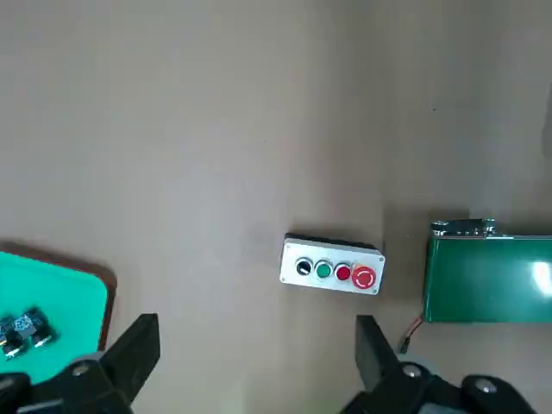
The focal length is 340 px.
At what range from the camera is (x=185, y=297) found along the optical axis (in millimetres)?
645

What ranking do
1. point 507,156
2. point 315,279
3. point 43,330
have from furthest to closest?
point 43,330 > point 507,156 > point 315,279

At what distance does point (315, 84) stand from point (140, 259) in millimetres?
451

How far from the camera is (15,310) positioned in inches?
25.32

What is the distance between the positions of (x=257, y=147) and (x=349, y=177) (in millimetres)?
173

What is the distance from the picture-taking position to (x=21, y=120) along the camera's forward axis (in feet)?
1.914

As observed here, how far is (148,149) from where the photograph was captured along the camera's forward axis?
0.593m

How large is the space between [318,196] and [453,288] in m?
0.280

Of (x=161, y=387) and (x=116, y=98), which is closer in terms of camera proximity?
(x=116, y=98)

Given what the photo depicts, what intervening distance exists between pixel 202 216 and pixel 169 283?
14.8 centimetres

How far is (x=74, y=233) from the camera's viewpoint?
2.039ft

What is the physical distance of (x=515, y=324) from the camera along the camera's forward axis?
2.145ft

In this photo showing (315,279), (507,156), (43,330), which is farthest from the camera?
(43,330)

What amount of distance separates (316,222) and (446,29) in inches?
15.41

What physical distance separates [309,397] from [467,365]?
32.7 centimetres

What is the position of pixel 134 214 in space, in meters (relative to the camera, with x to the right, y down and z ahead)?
(-0.264, 0.005, 0.615)

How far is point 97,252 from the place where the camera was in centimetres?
62.8

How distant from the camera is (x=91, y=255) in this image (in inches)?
24.79

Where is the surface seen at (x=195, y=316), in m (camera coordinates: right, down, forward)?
(-0.160, 0.204, 0.652)

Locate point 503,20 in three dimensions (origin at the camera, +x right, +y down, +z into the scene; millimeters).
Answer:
(375, -318, 551)

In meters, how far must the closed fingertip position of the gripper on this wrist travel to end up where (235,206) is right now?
0.465

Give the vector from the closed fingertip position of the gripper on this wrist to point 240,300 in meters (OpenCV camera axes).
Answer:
(-0.064, 0.121, 0.490)

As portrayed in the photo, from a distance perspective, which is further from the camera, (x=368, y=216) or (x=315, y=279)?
(x=368, y=216)

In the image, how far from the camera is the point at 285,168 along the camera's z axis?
1.964ft

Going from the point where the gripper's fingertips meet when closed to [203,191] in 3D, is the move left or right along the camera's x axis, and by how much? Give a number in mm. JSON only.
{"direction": "left", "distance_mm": 126}

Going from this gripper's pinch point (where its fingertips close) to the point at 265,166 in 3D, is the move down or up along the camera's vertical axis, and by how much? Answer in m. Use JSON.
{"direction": "up", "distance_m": 0.131}

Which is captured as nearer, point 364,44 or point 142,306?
point 364,44
